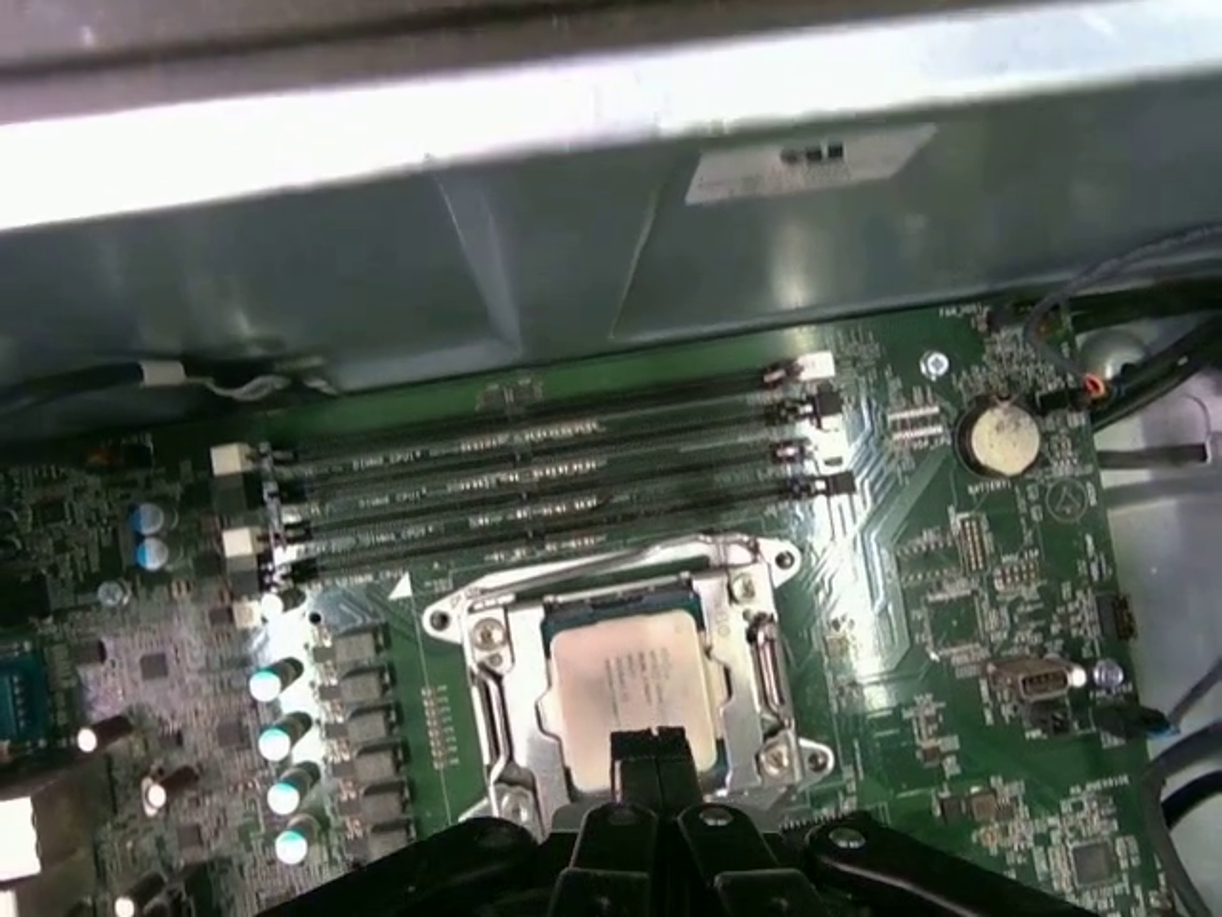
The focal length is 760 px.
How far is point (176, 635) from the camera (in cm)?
19.6
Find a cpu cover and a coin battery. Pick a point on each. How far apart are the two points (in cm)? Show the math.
Cpu cover: at (480, 640), depth ≈ 19.5 cm
Coin battery: at (997, 436), depth ≈ 20.8 cm
Gap across the image ≈ 15.0 cm
Depth gap = 20.8 − 19.5 = 1.3 cm
Total distance = √(gap across the image² + depth gap²) = √(15.0² + 1.3²) = 15.1 cm
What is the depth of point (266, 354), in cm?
16.5
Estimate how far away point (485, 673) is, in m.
0.197
